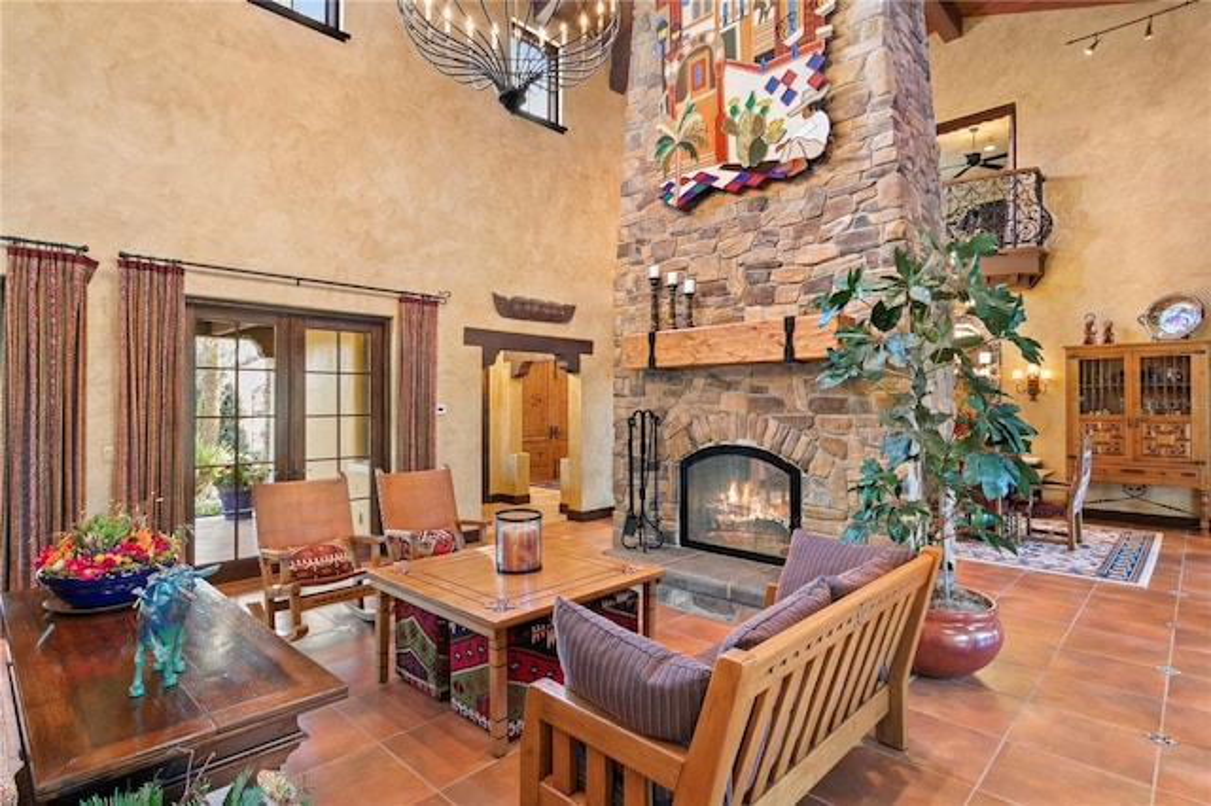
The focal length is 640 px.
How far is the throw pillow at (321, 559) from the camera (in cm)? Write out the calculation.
Endpoints: (288, 564), (353, 560)
Actual span ≈ 38.6 cm
Apparent span = sqrt((353 - 288)^2 + (564 - 560)^2) = 65 px
Distance = focal length * actual span / apparent span = 640 * 38.6 / 65 = 380.1 cm
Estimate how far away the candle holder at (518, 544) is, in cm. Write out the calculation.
Endpoints: (518, 507), (518, 574)
Actual span ≈ 33.2 cm
Apparent span = 574 - 507 = 67 px
Distance = focal length * actual span / apparent span = 640 * 33.2 / 67 = 317.1 cm
